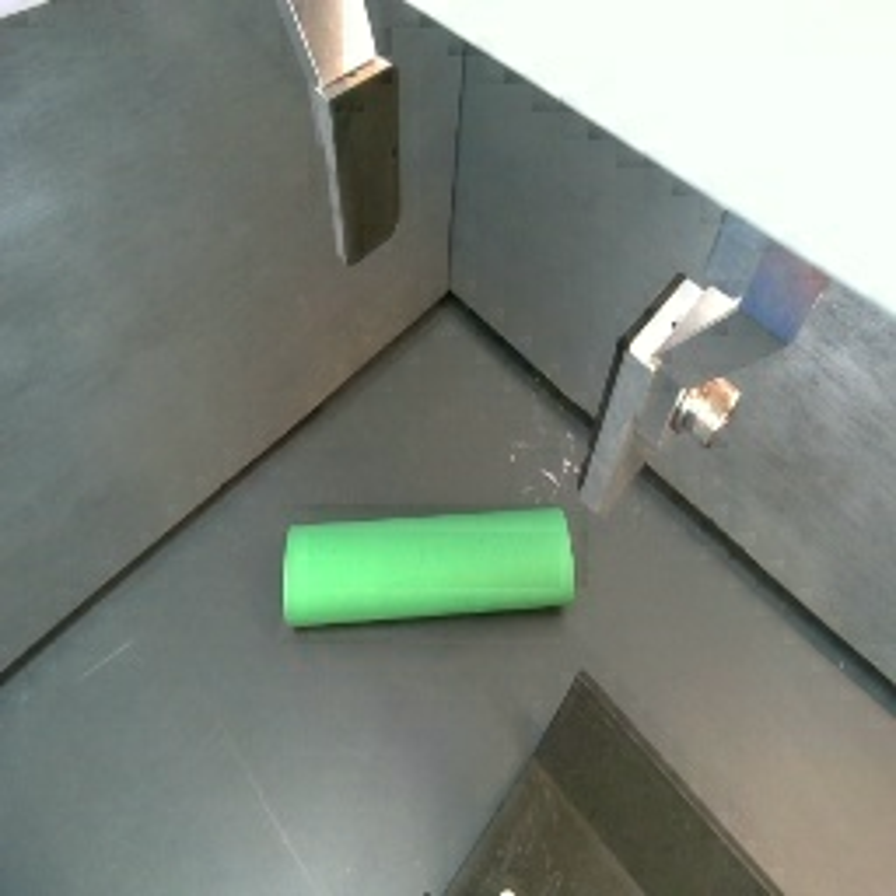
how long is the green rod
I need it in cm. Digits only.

14.8

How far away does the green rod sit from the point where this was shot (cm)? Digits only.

28.4

